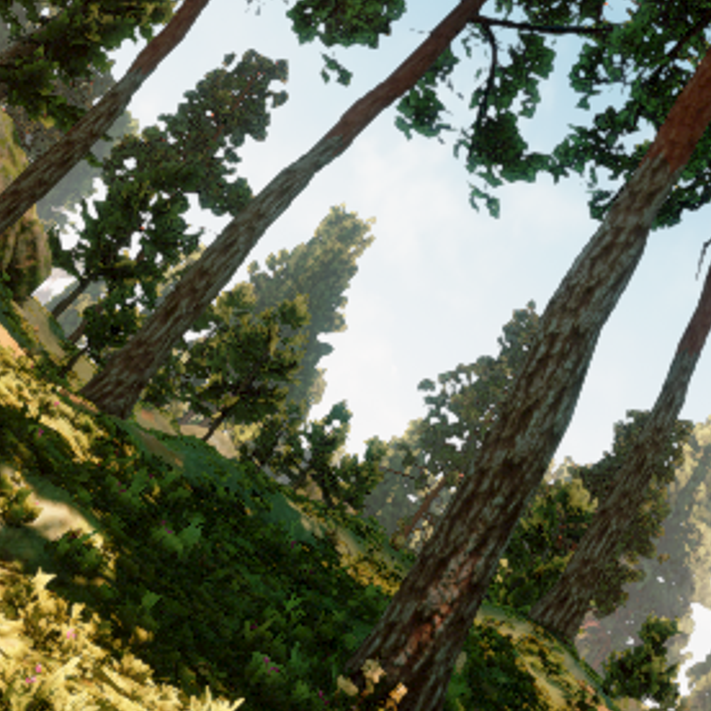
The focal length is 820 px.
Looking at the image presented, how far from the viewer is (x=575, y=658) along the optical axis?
1860 centimetres

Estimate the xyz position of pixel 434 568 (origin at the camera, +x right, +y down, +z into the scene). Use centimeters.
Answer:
(85, 208, 896)

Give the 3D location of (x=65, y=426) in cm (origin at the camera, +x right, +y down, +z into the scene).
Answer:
(-398, 85, 1212)

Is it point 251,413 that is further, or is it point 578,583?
point 251,413

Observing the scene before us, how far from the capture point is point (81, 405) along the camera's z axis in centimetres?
1402

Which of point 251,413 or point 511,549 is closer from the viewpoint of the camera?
point 511,549

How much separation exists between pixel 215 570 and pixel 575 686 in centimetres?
821

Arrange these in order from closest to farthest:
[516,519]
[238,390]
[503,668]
[516,519] < [503,668] < [238,390]

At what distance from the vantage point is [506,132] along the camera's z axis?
20525mm

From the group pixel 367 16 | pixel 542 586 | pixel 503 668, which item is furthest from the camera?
pixel 367 16

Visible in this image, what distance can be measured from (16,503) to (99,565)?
3.43ft

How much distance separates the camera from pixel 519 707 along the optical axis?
43.3ft

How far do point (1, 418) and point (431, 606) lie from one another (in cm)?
529

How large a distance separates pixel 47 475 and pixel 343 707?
413 cm

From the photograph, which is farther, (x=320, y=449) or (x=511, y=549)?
(x=320, y=449)

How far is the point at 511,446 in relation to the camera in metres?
9.25

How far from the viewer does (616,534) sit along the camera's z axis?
64.1 feet

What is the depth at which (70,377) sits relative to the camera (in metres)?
28.1

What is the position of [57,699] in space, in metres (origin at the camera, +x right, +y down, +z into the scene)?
(-1.73, 1.95, 5.45)

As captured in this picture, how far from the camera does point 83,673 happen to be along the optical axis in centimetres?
672

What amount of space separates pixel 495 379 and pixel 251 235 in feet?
189

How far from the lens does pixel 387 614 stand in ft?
29.6

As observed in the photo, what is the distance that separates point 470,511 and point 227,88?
193 ft
